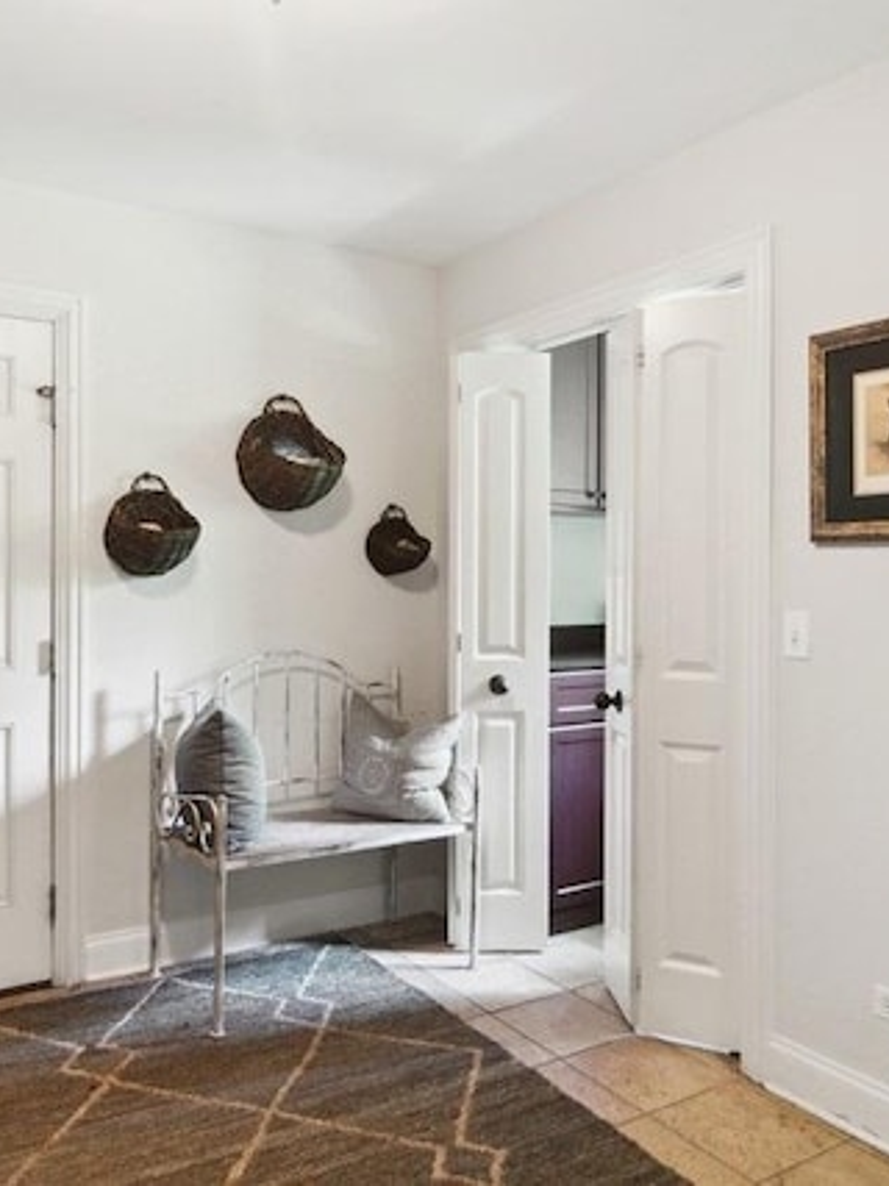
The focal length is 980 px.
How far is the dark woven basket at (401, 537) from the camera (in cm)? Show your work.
Opposite edges: (379, 513), (423, 565)
Real size: about 24.8 cm
Size in pixels = sqrt((423 - 379)^2 + (565 - 513)^2) = 68 px
Depth = focal length * real size / size in pixels = 980 * 24.8 / 68 = 357.4 cm
